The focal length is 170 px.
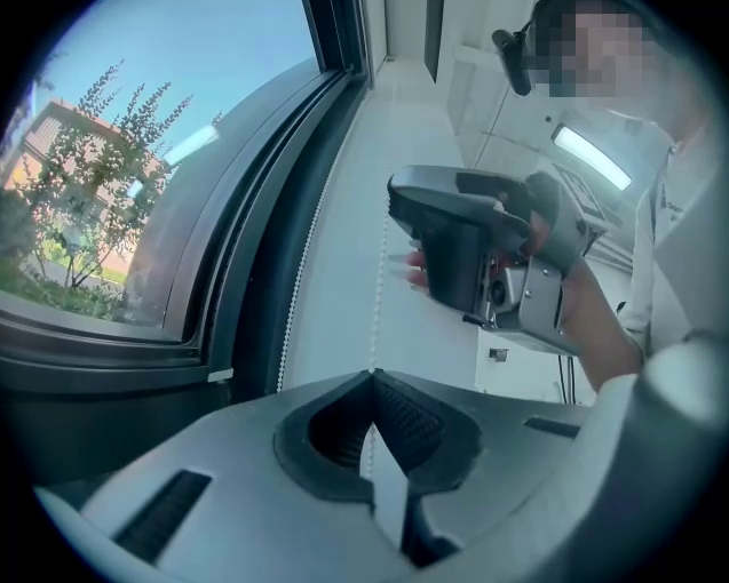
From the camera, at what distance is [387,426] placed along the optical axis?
0.296 ft

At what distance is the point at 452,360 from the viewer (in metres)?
0.17

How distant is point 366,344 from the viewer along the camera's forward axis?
191mm

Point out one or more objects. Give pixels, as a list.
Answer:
- chain (380, 272)

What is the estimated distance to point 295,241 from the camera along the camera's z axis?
0.649 feet

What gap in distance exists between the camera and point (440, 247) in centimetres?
12.7

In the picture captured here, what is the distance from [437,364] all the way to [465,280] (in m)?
0.10

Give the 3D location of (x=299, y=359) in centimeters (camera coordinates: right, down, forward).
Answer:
(-7.9, 8.2, 19.4)

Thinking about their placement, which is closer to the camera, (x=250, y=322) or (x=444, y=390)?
(x=444, y=390)

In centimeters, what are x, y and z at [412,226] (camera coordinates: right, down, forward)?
(4.0, -5.4, 13.5)

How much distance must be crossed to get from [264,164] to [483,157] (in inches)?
78.66

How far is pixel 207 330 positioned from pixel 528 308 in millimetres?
257

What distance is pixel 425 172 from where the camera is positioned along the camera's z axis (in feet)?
0.35

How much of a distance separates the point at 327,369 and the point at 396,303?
111 mm

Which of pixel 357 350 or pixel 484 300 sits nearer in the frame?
pixel 484 300

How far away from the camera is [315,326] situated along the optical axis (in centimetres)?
20.3

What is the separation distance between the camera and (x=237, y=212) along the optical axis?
15.8 cm

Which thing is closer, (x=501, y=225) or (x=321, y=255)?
(x=501, y=225)
